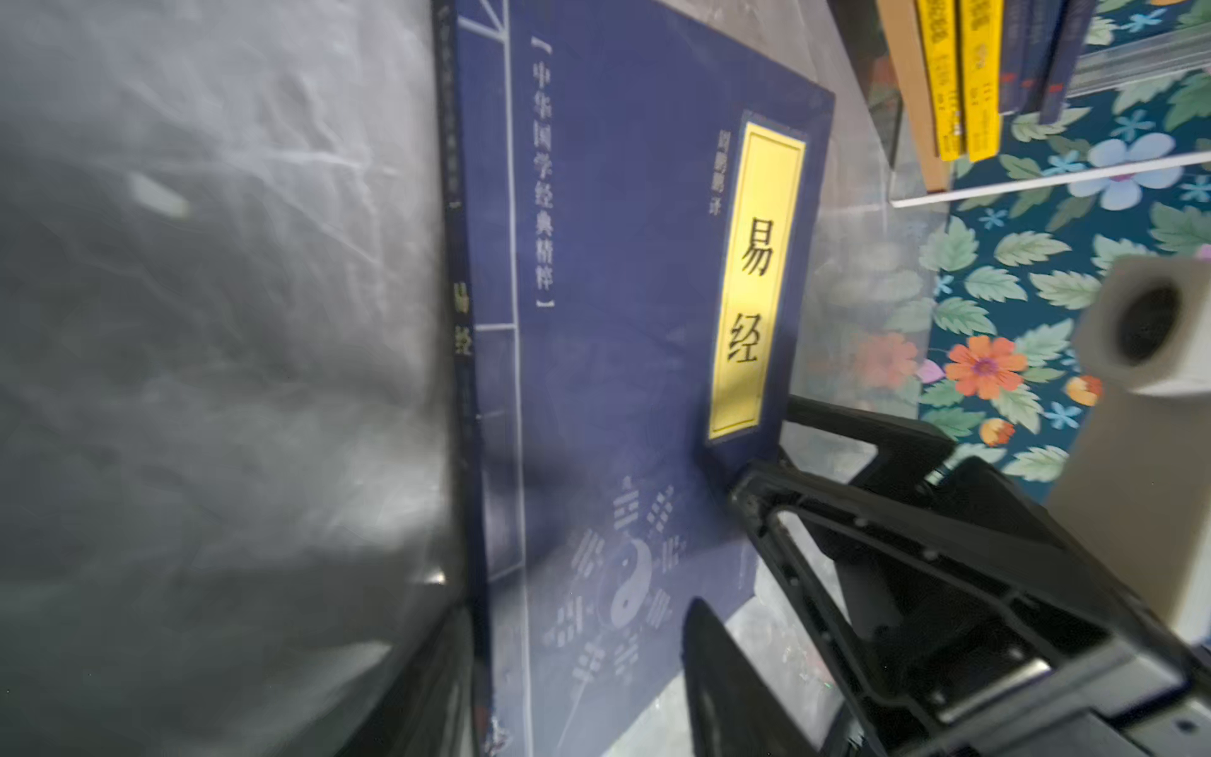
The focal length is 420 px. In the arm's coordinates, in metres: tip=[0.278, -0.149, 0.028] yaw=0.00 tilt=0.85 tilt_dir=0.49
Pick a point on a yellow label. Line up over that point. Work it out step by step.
Yellow label: pixel (771, 153)
Spot straight below the gripper: (536, 599)
Gap right in the image: about 0.085 m
Gap up in the image: about 0.116 m
Image right, in the arm's axes = (cos(yaw), sin(yaw)) = (cos(0.00), sin(0.00)) = (1.000, 0.000)
Image up, in the arm's axes = (-sin(yaw), cos(yaw)) = (0.000, 1.000)
Move = gap right * image right + gap up * image up = 0.085 * (1.000, 0.000) + 0.116 * (0.000, 1.000) = (0.085, 0.116) m
Goal = tip + move = (0.278, -0.149) + (0.085, 0.116) = (0.363, -0.033) m
Distance to move = sqrt(0.085^2 + 0.116^2) = 0.144 m
Lined up before moving (within 0.02 m)? 0.144 >= 0.02, so no
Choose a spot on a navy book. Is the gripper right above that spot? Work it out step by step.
Navy book: pixel (632, 143)
Spot straight below the gripper: (536, 599)
Gap right in the image: about 0.025 m
Gap up in the image: about 0.104 m
Image right, in the arm's axes = (cos(yaw), sin(yaw)) = (cos(0.00), sin(0.00)) = (1.000, 0.000)
Image up, in the arm's axes = (-sin(yaw), cos(yaw)) = (0.000, 1.000)
Move = gap right * image right + gap up * image up = 0.025 * (1.000, 0.000) + 0.104 * (0.000, 1.000) = (0.025, 0.104) m
Goal = tip + move = (0.278, -0.149) + (0.025, 0.104) = (0.303, -0.045) m
Distance to move = sqrt(0.025^2 + 0.104^2) = 0.107 m
Lined up (within 0.02 m)? 0.107 >= 0.02, so no
